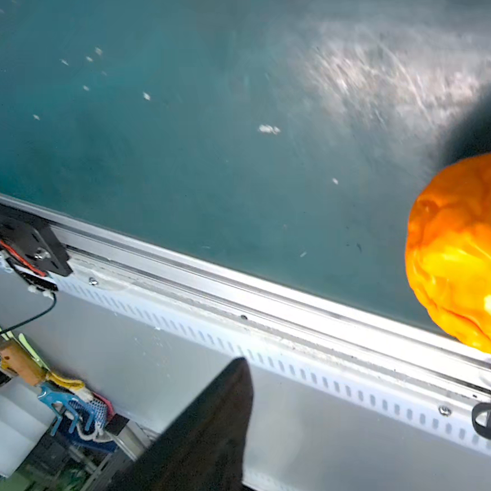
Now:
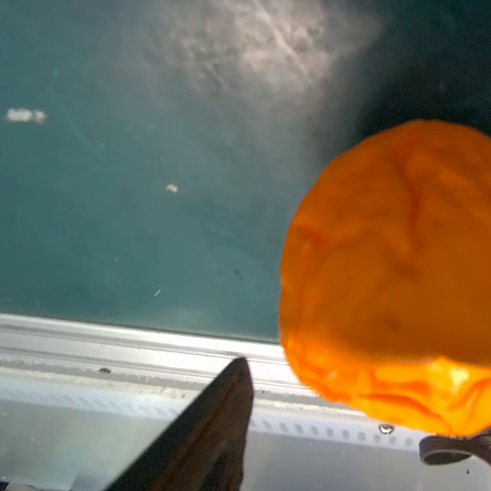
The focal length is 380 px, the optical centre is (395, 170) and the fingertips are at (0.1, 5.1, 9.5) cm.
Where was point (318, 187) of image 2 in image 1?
[433, 181]
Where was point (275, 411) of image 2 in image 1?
[359, 376]
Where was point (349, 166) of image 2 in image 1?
[451, 172]
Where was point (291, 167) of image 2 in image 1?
[411, 175]
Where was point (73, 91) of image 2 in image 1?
[298, 117]
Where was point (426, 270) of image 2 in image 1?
[488, 220]
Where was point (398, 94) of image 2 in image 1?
[482, 138]
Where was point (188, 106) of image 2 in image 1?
[359, 133]
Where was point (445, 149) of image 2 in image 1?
out of view
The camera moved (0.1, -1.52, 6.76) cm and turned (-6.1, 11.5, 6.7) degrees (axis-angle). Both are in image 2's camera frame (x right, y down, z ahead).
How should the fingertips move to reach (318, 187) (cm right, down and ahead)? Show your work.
Same point in image 1: (433, 181)
Lens distortion: small
With the camera's turn undone = (433, 181) rotated by (6.1, -11.5, -6.7) degrees = (355, 140)
Parallax in y = 140 - 187 = -47 px
Pixels from centre = 140 - 170 = -30 px
Depth = (focal length · move down - pixels from centre · move ahead) / parallax = (380 · (-1.52) - (-30) · 6.76) / (-47) = (-577.6 - (-202.8)) / (-47) = -374.8 / (-47) = 8.0 cm
Right of the camera = (x - centre x) · depth / focal length = (318 - 395) · 8.0 / 380 = -1.6 cm
Down from the camera = (y - centre y) · depth / focal length = (187 - 170) · 8.0 / 380 = 0.4 cm
Offset = (right, down, depth) - fingertips = (-1.6, 0.4, 8.0) - (0.1, 5.1, 9.5) = (-1.7, -4.7, -1.5) cm
Between the fingers? no
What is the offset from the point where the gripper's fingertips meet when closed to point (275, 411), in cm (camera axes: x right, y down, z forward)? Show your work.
Same point in image 1: (359, 376)
Lens distortion: small
With the camera's turn undone = (359, 376) rotated by (6.1, -11.5, -6.7) degrees = (306, 339)
Parallax in y = 339 - 411 = -72 px
Pixels from centre = 339 - 170 = 169 px
Depth = (focal length · move down - pixels from centre · move ahead) / parallax = (380 · (-1.52) - 169 · 6.76) / (-72) = (-577.6 - 1142.44) / (-72) = -1720.04 / (-72) = 23.9 cm
Right of the camera ≈ -7.5 cm
Down from the camera ≈ 14.2 cm
Offset = (right, down, depth) - fingertips = (-7.5, 14.2, 23.9) - (0.1, 5.1, 9.5) = (-7.6, 9.1, 14.4) cm
Between the fingers? no
